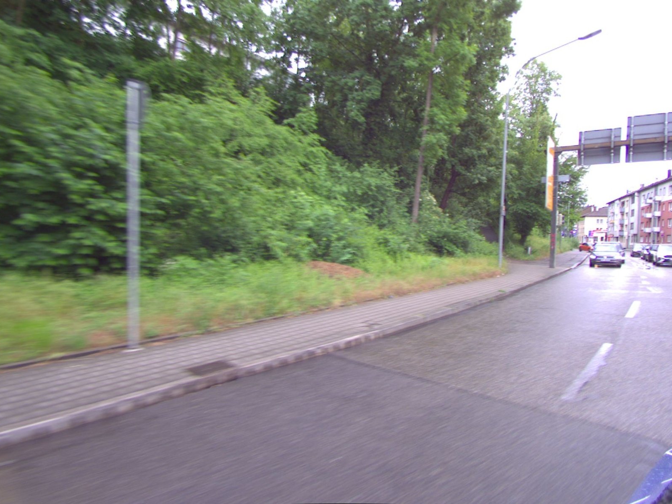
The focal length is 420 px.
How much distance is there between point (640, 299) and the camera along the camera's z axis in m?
10.8

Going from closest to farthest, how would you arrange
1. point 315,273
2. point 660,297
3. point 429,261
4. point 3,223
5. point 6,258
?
point 6,258, point 3,223, point 315,273, point 660,297, point 429,261

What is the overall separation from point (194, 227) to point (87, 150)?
3570 mm

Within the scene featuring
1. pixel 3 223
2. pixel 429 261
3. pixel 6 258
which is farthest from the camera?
pixel 429 261

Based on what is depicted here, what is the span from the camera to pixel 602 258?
1019 inches

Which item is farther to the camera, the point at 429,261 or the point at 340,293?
the point at 429,261

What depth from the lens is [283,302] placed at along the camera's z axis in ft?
25.2

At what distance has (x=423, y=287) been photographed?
11292 mm

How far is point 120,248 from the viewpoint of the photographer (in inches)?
292

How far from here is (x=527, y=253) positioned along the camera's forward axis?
2938cm

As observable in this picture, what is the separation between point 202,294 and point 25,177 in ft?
10.8

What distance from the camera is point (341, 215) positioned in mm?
16196

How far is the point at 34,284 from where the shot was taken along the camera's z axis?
20.2ft

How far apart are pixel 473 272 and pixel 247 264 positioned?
805cm

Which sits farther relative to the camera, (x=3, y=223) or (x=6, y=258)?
(x=3, y=223)

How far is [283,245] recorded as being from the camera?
1076cm

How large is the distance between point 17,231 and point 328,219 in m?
8.37

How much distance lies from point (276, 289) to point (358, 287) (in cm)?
221

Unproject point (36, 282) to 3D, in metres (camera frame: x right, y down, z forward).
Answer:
(-4.44, 0.43, 6.29)

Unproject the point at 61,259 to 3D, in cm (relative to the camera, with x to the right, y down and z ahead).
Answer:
(-449, 11, 693)

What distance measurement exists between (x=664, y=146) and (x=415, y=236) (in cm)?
1360

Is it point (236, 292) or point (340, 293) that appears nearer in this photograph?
point (236, 292)

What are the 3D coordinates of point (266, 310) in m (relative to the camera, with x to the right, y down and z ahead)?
(-1.21, 0.98, 7.29)
